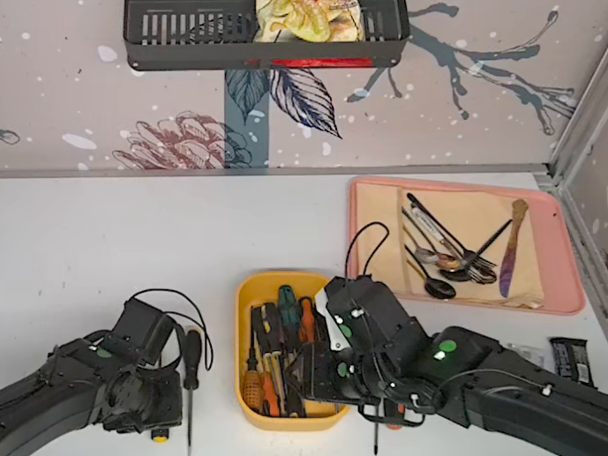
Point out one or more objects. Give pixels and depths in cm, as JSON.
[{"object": "black long screwdriver", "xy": [192, 357], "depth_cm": 94.9}, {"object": "orange black large screwdriver", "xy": [399, 429], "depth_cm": 89.3}, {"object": "yellow storage box", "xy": [278, 313], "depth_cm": 99.6}, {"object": "pink tray", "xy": [476, 246], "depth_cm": 111.2}, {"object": "black spoon", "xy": [436, 288], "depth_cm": 103.7}, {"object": "wooden handled knife", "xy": [520, 206], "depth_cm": 116.5}]
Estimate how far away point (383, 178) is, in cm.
122.1
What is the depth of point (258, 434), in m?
0.893
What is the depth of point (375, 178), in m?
1.218
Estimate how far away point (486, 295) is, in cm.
104.6
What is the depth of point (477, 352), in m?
0.599
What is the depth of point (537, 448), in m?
0.538
